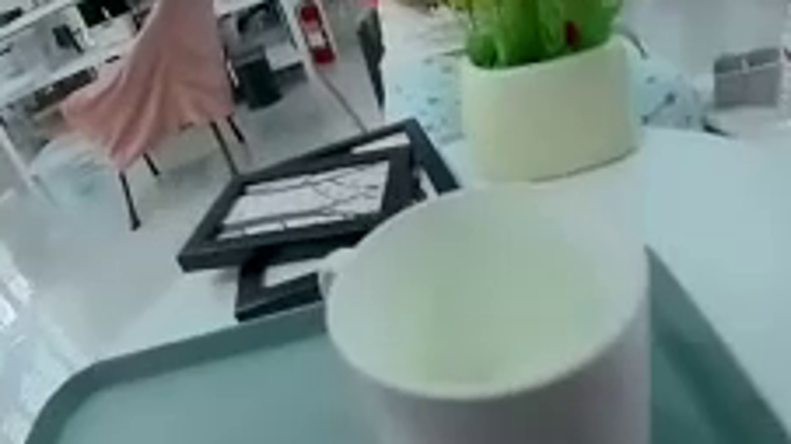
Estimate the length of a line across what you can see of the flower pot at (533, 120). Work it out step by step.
Physical size ≈ 7.2 cm
Edges: (540, 66), (558, 176)
Size in the image = √((558 - 540)² + (176 - 66)²) = 111 px
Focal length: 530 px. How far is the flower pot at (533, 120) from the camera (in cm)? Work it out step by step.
Depth = focal length × physical size / size in the image = 530 × 7.2 / 111 = 34.4 cm
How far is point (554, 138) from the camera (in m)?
0.33
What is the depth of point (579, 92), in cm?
31.4
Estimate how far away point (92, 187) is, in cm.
276.6
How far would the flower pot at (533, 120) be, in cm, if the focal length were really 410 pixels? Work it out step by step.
Depth = focal length × physical size / size in the image = 410 × 7.2 / 111 = 26.6 cm
